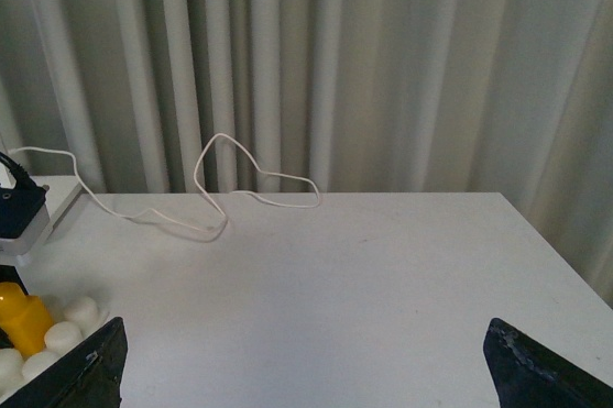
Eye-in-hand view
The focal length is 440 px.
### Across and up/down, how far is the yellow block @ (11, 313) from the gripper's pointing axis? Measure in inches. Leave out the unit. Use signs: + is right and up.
(-7.0, -5.0)

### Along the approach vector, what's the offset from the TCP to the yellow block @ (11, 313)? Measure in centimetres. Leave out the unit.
15.1

